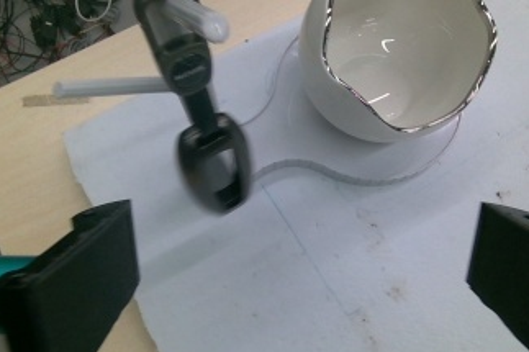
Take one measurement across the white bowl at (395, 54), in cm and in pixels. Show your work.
Physical size: about 13.0 cm
Edges: (302, 71), (487, 71)
Apparent size = 487 - 302 = 185 px
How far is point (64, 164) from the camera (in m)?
0.323
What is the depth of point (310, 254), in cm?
28.8
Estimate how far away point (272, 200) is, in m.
0.300
